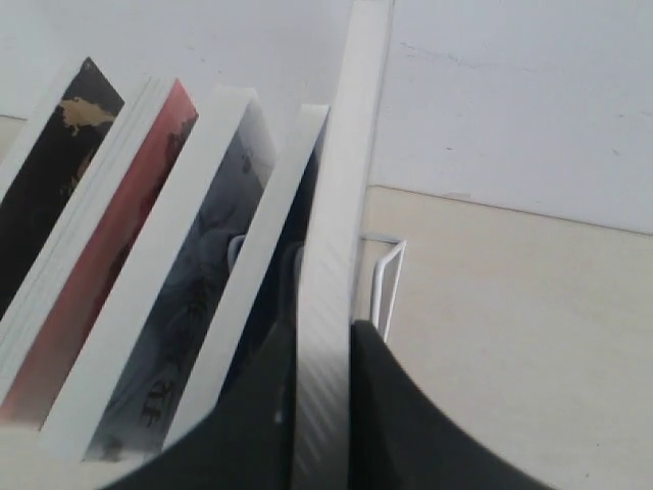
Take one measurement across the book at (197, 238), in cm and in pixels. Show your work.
True size: about 14.0 cm
Edges: (91, 458), (260, 110)
Size in pixels = sqrt((260 - 91)^2 + (458 - 110)^2) = 387 px
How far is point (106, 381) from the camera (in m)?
0.157
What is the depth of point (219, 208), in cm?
19.7
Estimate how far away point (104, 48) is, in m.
0.367
